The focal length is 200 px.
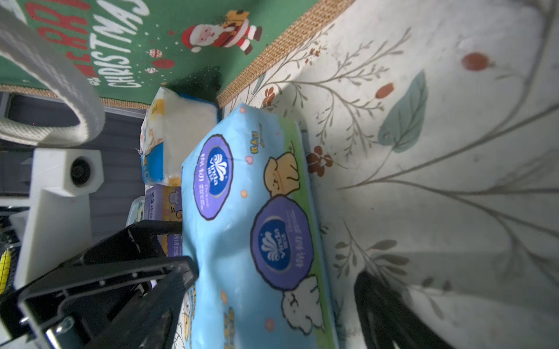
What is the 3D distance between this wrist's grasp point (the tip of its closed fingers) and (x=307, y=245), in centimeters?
2.5

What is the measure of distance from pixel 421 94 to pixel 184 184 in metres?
0.15

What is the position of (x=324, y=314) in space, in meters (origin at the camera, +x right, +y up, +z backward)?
(0.027, -0.067, -0.098)

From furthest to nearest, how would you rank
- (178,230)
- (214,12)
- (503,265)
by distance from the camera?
(178,230), (214,12), (503,265)

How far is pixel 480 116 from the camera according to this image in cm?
7.0

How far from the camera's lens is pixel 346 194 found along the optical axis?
109 millimetres

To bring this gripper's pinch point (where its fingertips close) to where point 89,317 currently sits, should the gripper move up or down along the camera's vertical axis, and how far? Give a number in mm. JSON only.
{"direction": "down", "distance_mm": 25}

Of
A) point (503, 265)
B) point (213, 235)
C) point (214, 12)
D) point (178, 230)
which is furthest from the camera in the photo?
point (178, 230)

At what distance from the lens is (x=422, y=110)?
0.276 feet

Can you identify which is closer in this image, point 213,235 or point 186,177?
point 213,235

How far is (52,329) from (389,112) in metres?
0.19

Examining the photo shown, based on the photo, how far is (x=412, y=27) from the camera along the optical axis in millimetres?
88

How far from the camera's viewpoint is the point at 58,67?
0.307 ft

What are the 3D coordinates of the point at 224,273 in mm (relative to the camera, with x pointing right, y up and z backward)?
(-22, -46, -95)

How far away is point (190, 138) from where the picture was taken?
0.672 feet

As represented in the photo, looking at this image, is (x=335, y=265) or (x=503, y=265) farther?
(x=335, y=265)

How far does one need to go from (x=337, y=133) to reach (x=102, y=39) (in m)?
0.16

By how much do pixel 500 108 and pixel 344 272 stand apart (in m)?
0.09

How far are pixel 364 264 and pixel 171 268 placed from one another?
0.11 metres

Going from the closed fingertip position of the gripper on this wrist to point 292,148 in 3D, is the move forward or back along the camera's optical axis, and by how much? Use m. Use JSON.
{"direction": "forward", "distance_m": 0.023}

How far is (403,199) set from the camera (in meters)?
0.09

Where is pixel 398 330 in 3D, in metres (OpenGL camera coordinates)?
(0.042, -0.049, -0.065)

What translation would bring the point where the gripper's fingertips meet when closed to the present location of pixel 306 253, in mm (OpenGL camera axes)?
(18, 11, -6)

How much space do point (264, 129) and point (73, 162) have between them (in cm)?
13.5

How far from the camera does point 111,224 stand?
0.67 meters

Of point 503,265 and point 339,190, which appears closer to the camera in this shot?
point 503,265

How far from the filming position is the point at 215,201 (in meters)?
0.11
